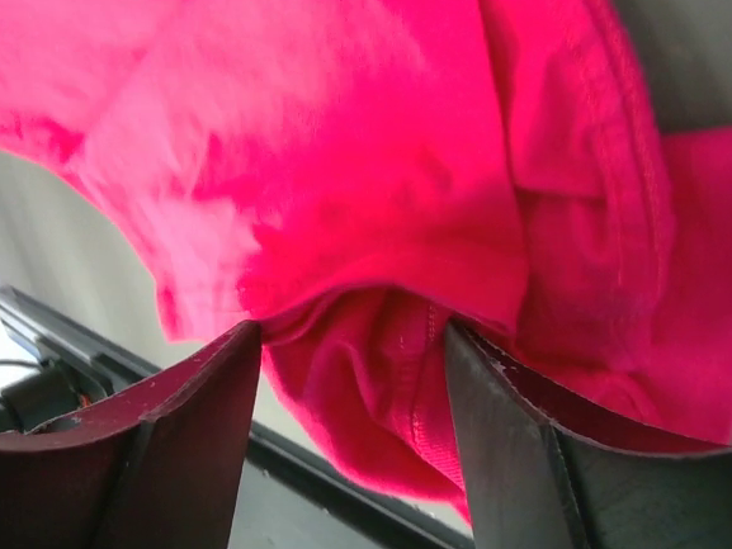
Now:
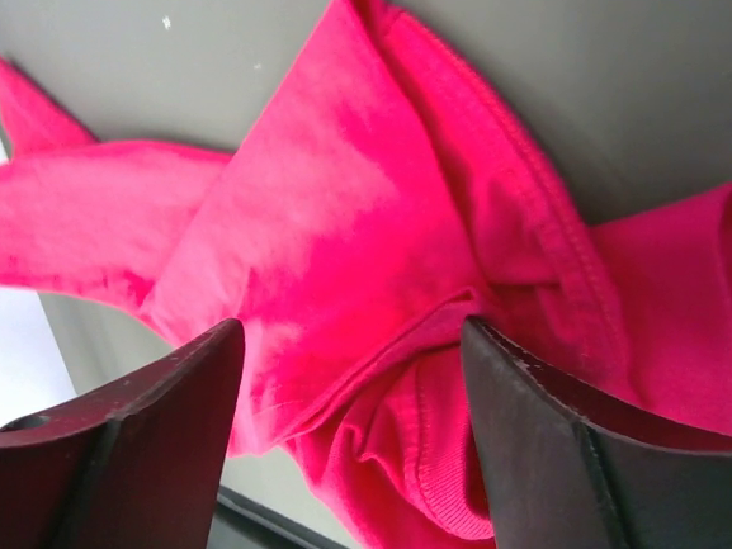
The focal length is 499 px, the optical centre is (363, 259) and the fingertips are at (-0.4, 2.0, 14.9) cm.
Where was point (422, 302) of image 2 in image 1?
[428, 199]
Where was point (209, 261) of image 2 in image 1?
[159, 119]
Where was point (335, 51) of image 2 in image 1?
out of view
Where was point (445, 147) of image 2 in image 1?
[492, 6]
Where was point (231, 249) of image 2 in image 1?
[188, 106]
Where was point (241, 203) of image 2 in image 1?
[207, 49]
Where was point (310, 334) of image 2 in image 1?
[285, 224]
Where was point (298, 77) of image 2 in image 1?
out of view
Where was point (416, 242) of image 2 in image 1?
[434, 127]
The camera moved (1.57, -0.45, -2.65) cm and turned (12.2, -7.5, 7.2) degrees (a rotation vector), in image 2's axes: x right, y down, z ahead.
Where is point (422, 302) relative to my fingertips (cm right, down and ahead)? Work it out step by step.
Match in image 1: (428, 199)
Lens distortion: small
Corrected for the turn = (428, 199) rotated by (-12.2, 7.5, -7.2) degrees = (494, 293)
Parallax in x = 494 - 422 = 72 px
Pixels from centre = 494 - 363 = 131 px
Depth = (focal length · move right - pixels from centre · move ahead) / parallax = (499 · 1.57 - 131 · (-2.65)) / 72 = (783.43 - (-347.15)) / 72 = 1130.58 / 72 = 15.7 cm
Right of the camera = (x - centre x) · depth / focal length = (422 - 363) · 15.7 / 499 = 1.9 cm
Down from the camera = (y - centre y) · depth / focal length = (302 - 259) · 15.7 / 499 = 1.4 cm
From the fingertips = (right, down, depth) - fingertips = (1.9, 1.4, 15.7) - (-0.4, 2.0, 14.9) = (2.3, -0.6, 0.8) cm
Would closing now pinch that exact spot? maybe
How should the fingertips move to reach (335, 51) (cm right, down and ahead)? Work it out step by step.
Match in image 1: out of view, so can't triangulate
Estimated depth ≈ 15.6 cm
Right of the camera = (x - centre x) · depth / focal length = (335 - 363) · 15.6 / 499 = -0.9 cm
Down from the camera = (y - centre y) · depth / focal length = (51 - 259) · 15.6 / 499 = -6.5 cm
From the fingertips = (right, down, depth) - fingertips = (-0.9, -6.5, 15.6) - (-0.4, 2.0, 14.9) = (-0.5, -8.5, 0.7) cm
Would closing now pinch that exact spot? no
